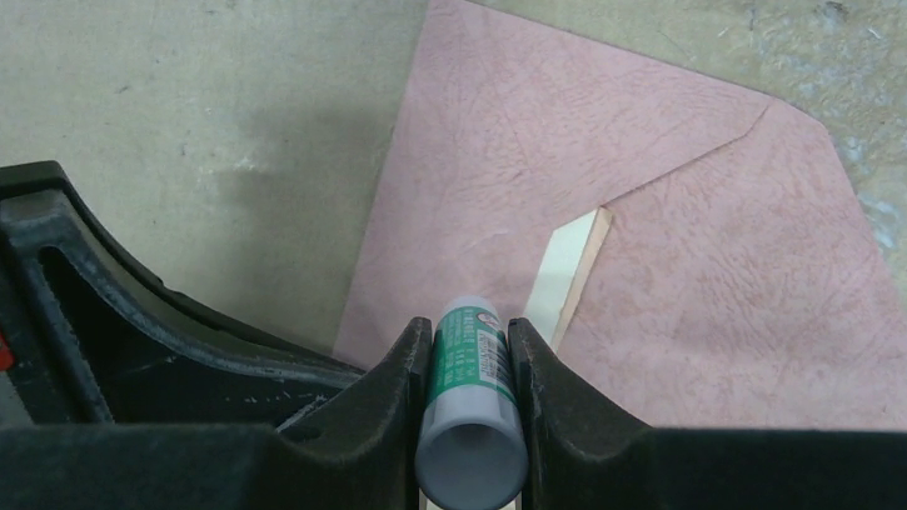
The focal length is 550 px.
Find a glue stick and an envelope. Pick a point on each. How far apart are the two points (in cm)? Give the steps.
Glue stick: pixel (469, 449), depth ≈ 9.5 cm
Envelope: pixel (742, 330), depth ≈ 18.2 cm
Offset across the image ≈ 9.1 cm
Depth offset = 18.2 − 9.5 = 8.7 cm
Total distance = √(offset across the image² + depth offset²) = √(9.1² + 8.7²) = 12.6 cm
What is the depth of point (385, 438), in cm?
7.7
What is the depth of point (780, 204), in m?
0.17
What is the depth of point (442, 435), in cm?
9.5
